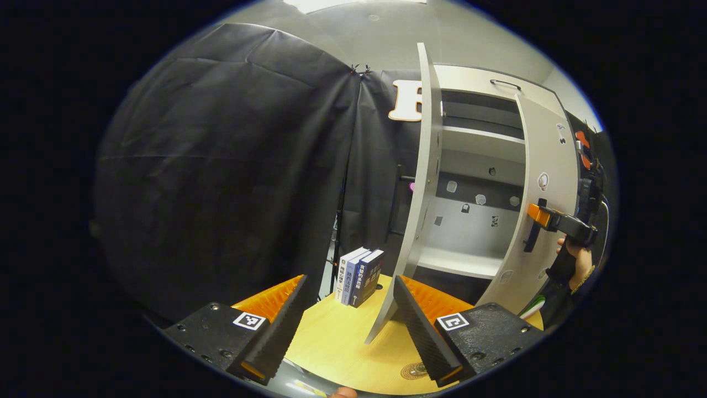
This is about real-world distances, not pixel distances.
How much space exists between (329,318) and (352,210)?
0.584 meters

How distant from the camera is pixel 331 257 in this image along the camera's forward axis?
3.204 feet

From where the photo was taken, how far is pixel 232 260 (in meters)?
0.457

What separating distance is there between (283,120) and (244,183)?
0.270 meters

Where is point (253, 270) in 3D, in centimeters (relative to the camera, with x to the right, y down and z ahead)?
(-37.0, 28.4, 53.2)

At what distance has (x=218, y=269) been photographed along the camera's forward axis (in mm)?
411

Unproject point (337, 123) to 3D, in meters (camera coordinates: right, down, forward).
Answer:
(-0.074, -0.421, 0.758)

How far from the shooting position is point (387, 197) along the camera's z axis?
2.774 ft

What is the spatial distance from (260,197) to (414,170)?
2.128 ft

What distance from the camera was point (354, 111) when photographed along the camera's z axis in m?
0.809

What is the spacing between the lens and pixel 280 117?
492 mm

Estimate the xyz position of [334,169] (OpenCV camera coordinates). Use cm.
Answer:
(-8.8, -17.3, 80.5)

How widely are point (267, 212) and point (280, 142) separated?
0.902ft

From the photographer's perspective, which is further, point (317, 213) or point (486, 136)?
point (317, 213)

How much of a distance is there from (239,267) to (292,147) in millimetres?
519

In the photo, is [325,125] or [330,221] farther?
[330,221]

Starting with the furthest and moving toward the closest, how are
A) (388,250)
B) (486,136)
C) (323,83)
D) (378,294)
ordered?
(388,250)
(378,294)
(323,83)
(486,136)

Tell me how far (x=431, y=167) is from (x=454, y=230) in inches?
20.32

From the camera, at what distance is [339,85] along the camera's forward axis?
67.4cm

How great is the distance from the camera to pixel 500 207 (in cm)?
52.1

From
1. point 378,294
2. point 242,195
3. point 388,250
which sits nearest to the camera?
point 242,195

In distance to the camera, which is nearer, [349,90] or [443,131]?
[443,131]

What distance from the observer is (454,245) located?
0.622 meters
